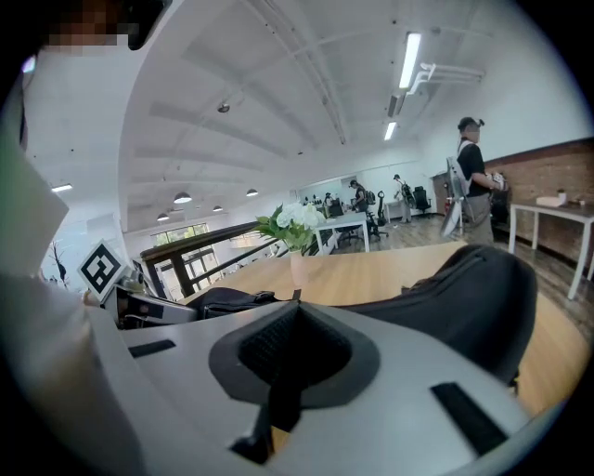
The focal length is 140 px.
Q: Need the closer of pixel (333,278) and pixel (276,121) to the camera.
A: pixel (333,278)
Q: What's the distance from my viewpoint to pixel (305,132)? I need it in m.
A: 3.86
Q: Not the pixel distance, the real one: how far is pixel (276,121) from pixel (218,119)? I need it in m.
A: 1.46
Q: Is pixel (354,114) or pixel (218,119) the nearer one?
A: pixel (218,119)
